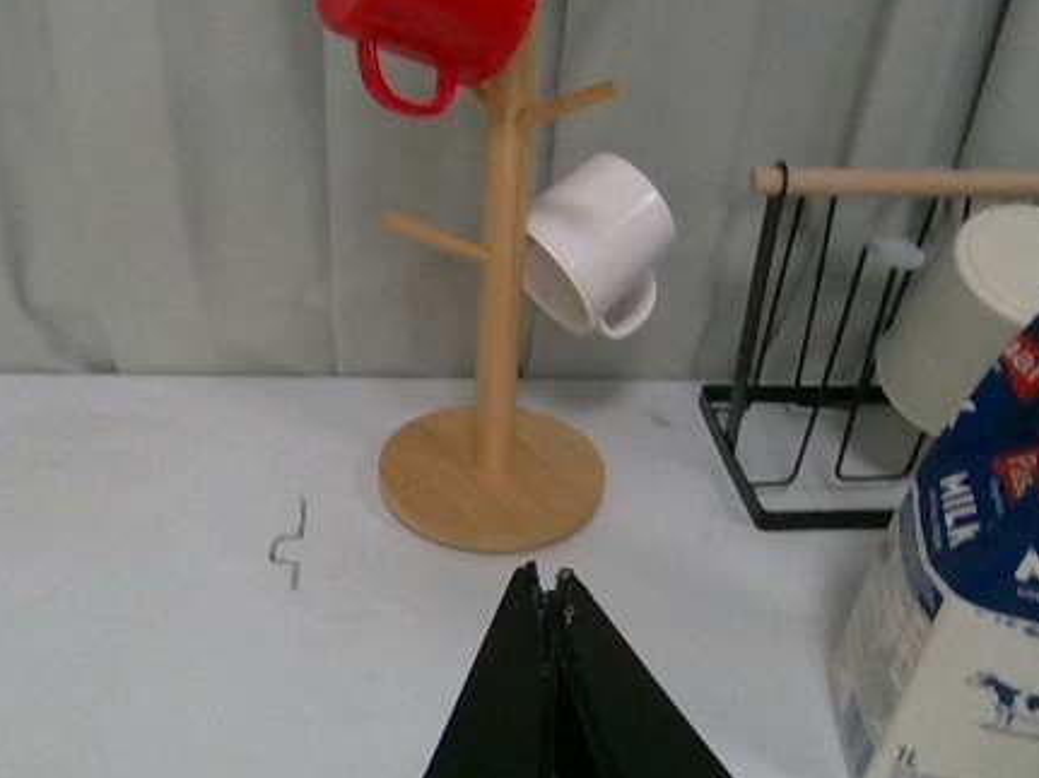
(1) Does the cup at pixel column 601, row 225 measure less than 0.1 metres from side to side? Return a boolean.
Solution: True
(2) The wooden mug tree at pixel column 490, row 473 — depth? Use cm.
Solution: 53.0 centimetres
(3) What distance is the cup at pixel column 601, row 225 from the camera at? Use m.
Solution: 0.473 metres
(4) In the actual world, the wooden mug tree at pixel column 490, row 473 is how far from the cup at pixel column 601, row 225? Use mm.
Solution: 149 millimetres
